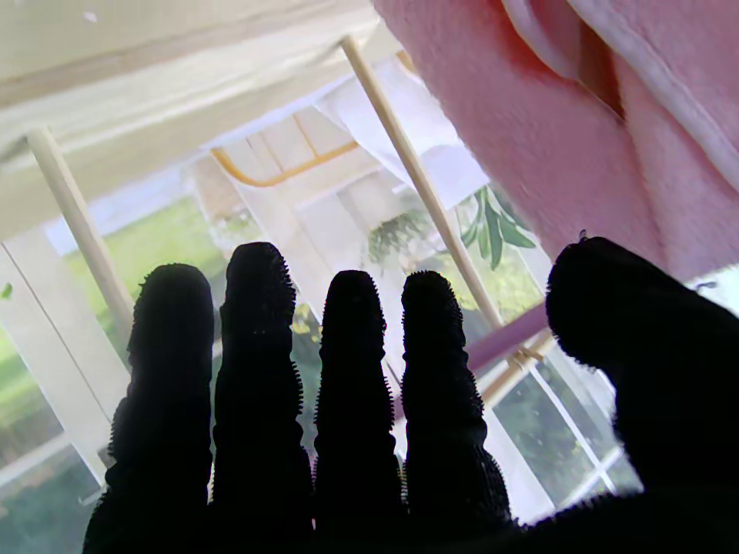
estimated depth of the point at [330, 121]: 57 centimetres.
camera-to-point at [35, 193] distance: 39 centimetres.
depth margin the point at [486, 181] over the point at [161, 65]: 33 centimetres.
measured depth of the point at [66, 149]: 31 centimetres.
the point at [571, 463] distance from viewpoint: 60 centimetres.
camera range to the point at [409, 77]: 59 centimetres.
